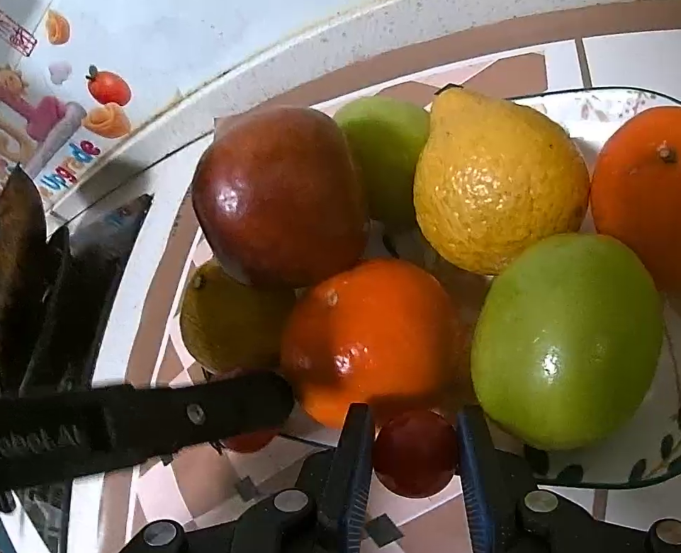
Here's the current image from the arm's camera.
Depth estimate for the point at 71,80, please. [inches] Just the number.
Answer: 15.6
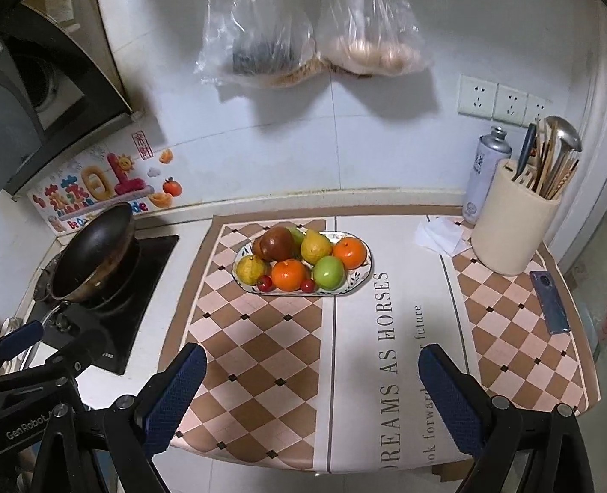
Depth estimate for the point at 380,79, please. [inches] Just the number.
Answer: 16.9
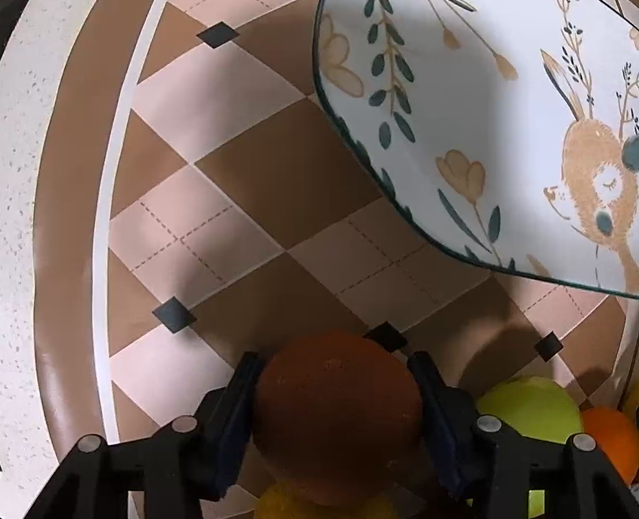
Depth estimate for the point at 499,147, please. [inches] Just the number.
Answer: 4.6
